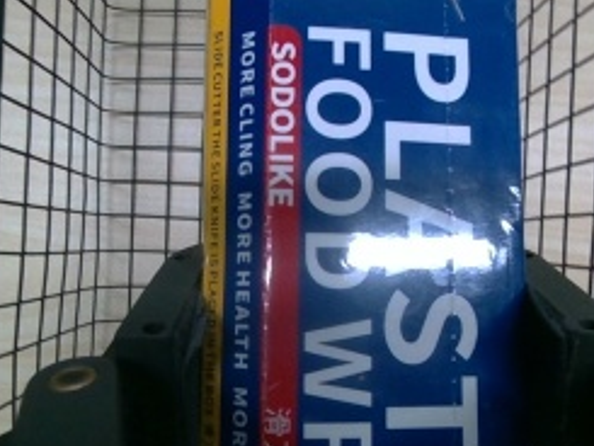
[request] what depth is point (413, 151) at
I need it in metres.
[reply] 0.081 m.
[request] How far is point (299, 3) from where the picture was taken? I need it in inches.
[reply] 3.2 in.
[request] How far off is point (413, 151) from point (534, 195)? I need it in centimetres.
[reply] 14.7 cm.
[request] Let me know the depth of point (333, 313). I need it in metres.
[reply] 0.076 m.
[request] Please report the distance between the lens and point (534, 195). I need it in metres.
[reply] 0.206 m.
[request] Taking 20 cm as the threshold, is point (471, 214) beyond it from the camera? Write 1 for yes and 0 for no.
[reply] 0
